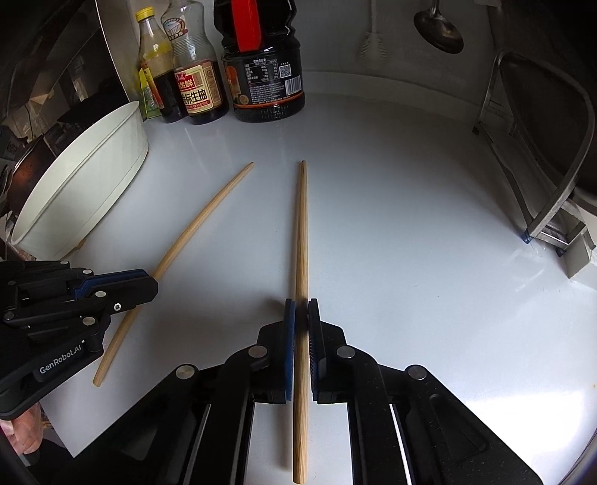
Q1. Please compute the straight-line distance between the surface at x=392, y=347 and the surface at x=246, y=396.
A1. ~0.092 m

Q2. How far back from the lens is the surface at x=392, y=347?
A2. ~0.117 m

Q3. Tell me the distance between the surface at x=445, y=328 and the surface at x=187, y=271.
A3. ~0.181 m

